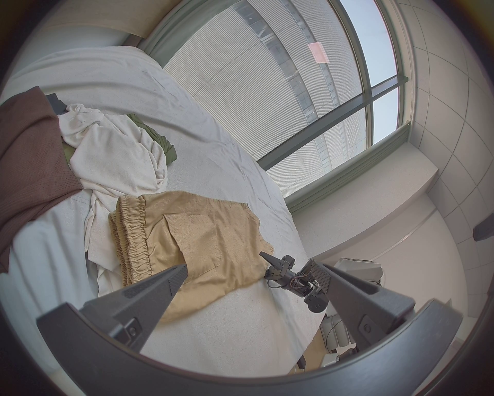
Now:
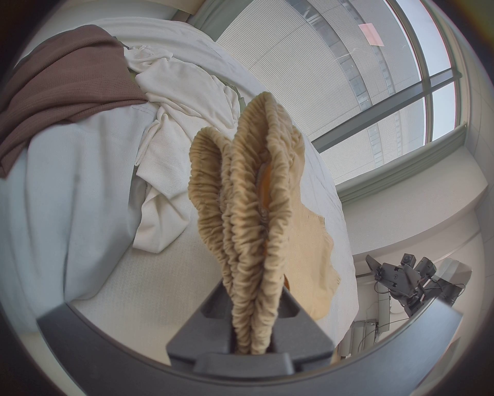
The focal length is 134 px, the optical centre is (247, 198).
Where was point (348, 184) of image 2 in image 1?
[299, 194]
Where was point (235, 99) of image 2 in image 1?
[160, 157]
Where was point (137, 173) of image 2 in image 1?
[88, 258]
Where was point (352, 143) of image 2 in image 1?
[298, 157]
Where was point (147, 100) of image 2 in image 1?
[82, 188]
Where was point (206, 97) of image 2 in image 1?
[128, 171]
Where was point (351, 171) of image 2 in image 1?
[300, 181]
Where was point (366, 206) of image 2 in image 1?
[318, 210]
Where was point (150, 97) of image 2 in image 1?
[83, 183]
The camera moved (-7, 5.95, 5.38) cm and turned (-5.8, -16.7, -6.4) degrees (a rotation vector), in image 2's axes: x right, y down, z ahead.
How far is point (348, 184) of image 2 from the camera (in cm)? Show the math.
Same point in image 1: (299, 194)
Lens distortion: too large to triangulate
Depth by eye ≈ 149.7 cm
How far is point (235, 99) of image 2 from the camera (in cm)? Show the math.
Same point in image 1: (160, 157)
Lens distortion: too large to triangulate
Depth by eye ≈ 22.0 cm
